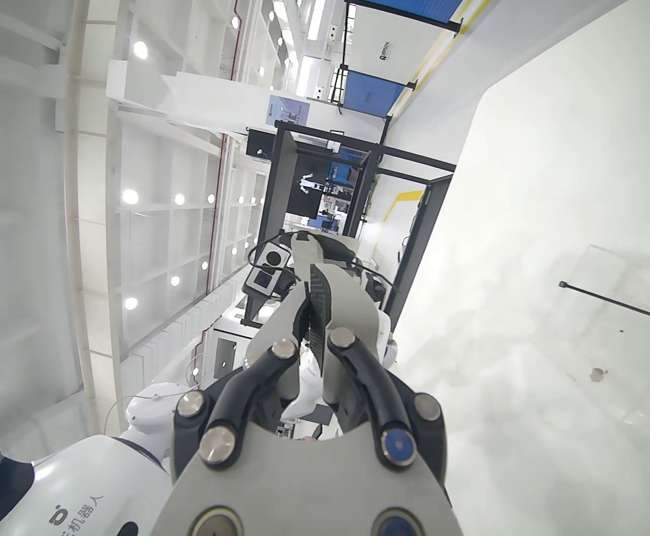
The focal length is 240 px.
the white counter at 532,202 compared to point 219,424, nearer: Point 219,424.
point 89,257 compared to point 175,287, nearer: Point 89,257.
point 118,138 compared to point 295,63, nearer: Point 118,138.
